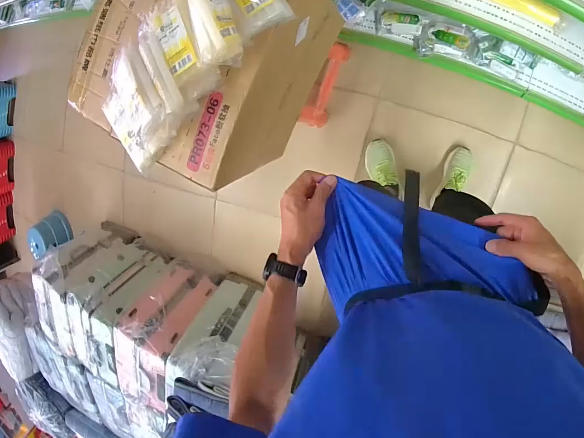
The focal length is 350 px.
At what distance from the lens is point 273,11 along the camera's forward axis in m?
0.468

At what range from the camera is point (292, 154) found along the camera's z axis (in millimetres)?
1505

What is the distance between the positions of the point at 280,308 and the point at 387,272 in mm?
152

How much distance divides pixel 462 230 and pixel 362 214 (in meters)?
0.152

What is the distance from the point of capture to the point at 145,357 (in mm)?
1227

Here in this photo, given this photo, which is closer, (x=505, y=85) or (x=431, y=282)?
(x=431, y=282)

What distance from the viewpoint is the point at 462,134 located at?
125.9cm

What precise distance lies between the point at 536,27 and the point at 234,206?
139.9 centimetres

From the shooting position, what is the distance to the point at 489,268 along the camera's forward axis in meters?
0.410

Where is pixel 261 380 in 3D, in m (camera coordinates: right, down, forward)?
(-0.051, 0.205, 0.414)

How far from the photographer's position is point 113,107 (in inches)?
23.68

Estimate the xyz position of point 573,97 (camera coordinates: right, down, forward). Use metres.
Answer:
(1.041, -0.495, 0.933)

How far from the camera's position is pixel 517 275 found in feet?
1.343

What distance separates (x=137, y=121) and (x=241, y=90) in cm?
18.4

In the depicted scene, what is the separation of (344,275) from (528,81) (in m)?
1.096

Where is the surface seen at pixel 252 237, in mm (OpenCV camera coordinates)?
(-185, 85, 1584)

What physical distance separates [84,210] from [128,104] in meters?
1.737

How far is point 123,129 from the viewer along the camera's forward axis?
0.603 metres

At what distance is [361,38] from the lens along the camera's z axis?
1.115 metres
